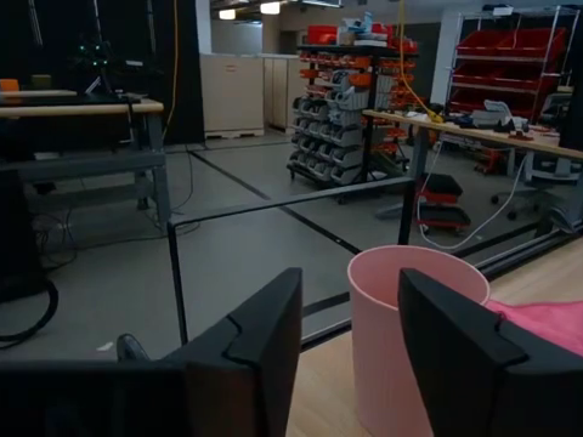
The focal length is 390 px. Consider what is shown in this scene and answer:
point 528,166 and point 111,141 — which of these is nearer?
point 111,141

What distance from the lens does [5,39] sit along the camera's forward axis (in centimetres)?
347.3

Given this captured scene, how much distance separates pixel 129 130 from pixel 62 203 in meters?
0.772

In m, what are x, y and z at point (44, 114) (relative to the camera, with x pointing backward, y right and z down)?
(-2.057, -1.232, -0.519)

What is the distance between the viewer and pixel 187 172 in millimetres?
4012

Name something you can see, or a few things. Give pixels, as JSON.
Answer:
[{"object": "pink cup", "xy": [398, 334]}]

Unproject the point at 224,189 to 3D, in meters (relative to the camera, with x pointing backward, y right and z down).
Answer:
(-3.562, -0.592, -0.253)

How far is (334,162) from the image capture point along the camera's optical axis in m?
3.517

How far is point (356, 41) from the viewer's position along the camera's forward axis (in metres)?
3.235

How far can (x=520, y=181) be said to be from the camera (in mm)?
3422

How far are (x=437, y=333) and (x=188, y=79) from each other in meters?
4.956

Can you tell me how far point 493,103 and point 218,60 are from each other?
3.384m

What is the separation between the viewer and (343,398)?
0.917 ft

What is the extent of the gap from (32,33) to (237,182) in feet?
6.998

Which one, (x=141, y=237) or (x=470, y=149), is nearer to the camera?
(x=141, y=237)

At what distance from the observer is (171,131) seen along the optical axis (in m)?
4.702

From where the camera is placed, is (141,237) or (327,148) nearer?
(141,237)

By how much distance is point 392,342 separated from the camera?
0.206m
